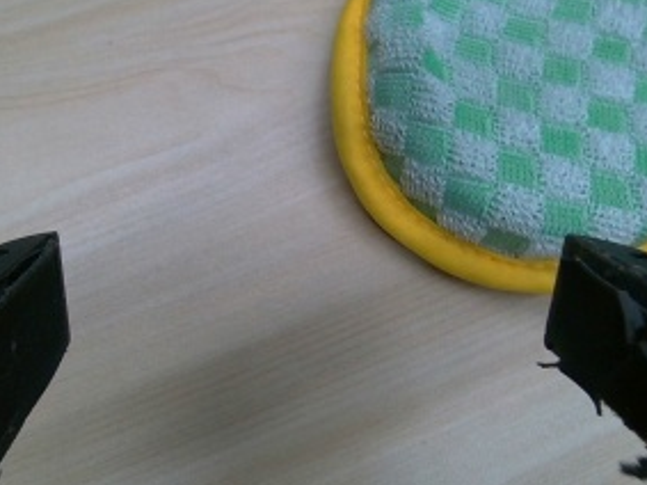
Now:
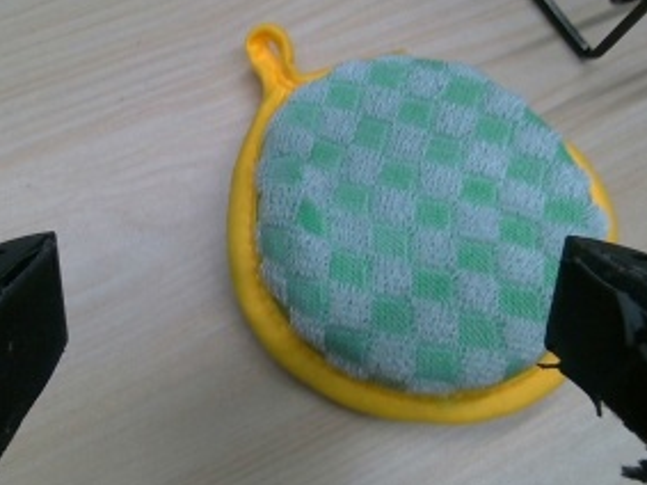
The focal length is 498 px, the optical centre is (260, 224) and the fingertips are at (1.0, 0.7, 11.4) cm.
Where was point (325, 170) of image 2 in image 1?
[445, 20]
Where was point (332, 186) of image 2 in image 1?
[453, 36]
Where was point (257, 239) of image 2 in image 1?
[369, 89]
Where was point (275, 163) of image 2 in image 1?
[394, 8]
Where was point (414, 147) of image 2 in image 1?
[541, 4]
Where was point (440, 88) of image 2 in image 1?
out of view
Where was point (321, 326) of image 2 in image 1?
[442, 174]
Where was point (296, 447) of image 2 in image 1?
[394, 314]
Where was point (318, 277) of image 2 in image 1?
[442, 122]
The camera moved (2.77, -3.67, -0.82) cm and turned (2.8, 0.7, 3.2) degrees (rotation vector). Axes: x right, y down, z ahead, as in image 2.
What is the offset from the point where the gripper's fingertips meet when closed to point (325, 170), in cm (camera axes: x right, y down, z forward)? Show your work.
In image 1: (445, 20)
Lens distortion: small
With the camera's turn undone = (445, 20) rotated by (-2.8, -0.7, -3.2) degrees = (424, 39)
Disparity in y = 39 - 170 = -131 px
Pixels from centre = 39 - 224 = -185 px
Depth = (focal length * move down - pixels from centre * move ahead) / disparity = (498 * (-3.67) - (-185) * (-0.82)) / (-131) = (-1827.66 - 151.7) / (-131) = -1979.36 / (-131) = 15.1 cm
Right of the camera = (x - centre x) * depth / focal length = (325 - 260) * 15.1 / 498 = 2.0 cm
Down from the camera = (y - centre y) * depth / focal length = (170 - 224) * 15.1 / 498 = -1.6 cm
From the fingertips = (right, down, depth) - fingertips = (2.0, -1.6, 15.1) - (1.0, 0.7, 11.4) = (1.0, -2.3, 3.7) cm
Between the fingers? no
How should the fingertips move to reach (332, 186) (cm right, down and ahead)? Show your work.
In image 1: (453, 36)
Lens distortion: small
With the camera's turn undone = (453, 36) rotated by (-2.8, -0.7, -3.2) degrees = (433, 54)
Disparity in y = 54 - 186 = -132 px
Pixels from centre = 54 - 224 = -170 px
Depth = (focal length * move down - pixels from centre * move ahead) / disparity = (498 * (-3.67) - (-170) * (-0.82)) / (-132) = (-1827.66 - 139.4) / (-132) = -1967.06 / (-132) = 14.9 cm
Right of the camera = (x - centre x) * depth / focal length = (332 - 260) * 14.9 / 498 = 2.2 cm
Down from the camera = (y - centre y) * depth / focal length = (186 - 224) * 14.9 / 498 = -1.1 cm
From the fingertips = (right, down, depth) - fingertips = (2.2, -1.1, 14.9) - (1.0, 0.7, 11.4) = (1.2, -1.8, 3.5) cm
Between the fingers? no
